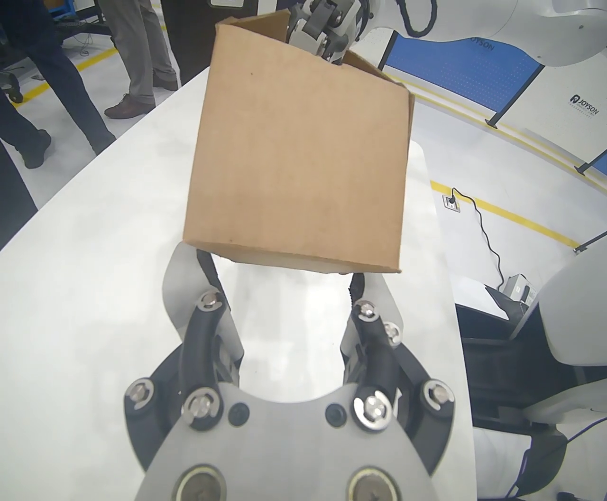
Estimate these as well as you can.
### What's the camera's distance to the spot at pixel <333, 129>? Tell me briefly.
The camera is 8.8 centimeters from the spot at pixel <333, 129>.

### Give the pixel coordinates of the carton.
<298, 156>

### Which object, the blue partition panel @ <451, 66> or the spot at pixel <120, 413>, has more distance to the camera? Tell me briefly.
The blue partition panel @ <451, 66> is further away.

